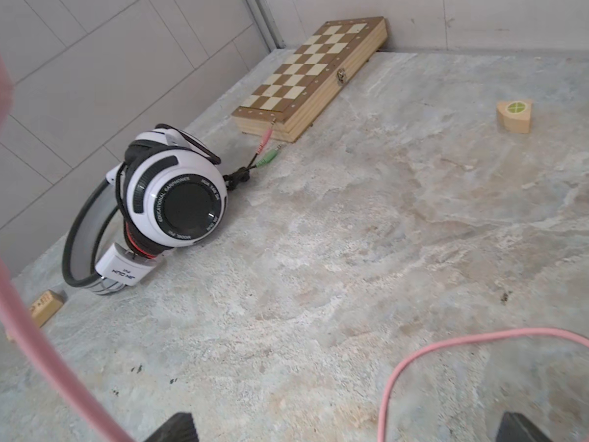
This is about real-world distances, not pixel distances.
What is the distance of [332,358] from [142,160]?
0.859ft

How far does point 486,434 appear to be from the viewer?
0.167 metres

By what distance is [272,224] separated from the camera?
1.209 feet

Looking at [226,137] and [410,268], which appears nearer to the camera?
[410,268]

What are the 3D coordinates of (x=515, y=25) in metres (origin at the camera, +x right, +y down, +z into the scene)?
(0.267, -0.220, 0.378)

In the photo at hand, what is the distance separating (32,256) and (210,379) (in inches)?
19.92

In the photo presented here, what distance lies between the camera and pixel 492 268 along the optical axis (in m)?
0.223

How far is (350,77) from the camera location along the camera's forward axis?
1.600 ft

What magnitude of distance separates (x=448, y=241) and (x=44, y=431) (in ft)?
1.318

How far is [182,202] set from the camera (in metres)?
0.357

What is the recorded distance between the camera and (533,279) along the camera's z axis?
0.204 meters

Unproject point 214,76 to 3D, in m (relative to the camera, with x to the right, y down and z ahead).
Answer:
(-0.153, -0.267, 0.713)

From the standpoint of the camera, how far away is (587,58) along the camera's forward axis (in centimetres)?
30.6

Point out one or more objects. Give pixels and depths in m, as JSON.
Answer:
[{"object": "white headset", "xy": [175, 202], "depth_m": 0.352}]

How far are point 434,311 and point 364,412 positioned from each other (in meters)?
0.081

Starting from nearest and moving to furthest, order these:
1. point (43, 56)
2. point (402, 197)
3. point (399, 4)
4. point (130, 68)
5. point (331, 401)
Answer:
point (331, 401) < point (402, 197) < point (399, 4) < point (43, 56) < point (130, 68)

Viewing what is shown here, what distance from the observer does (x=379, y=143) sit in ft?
1.217

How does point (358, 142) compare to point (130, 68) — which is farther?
point (130, 68)
